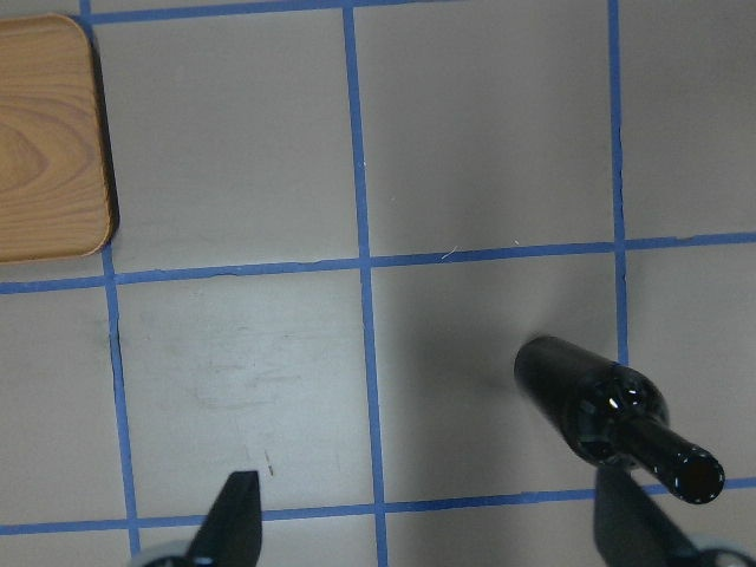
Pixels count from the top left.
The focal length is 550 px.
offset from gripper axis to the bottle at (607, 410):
Right by 13.2 centimetres and down by 4.3 centimetres
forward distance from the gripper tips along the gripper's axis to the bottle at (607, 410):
18.6 centimetres
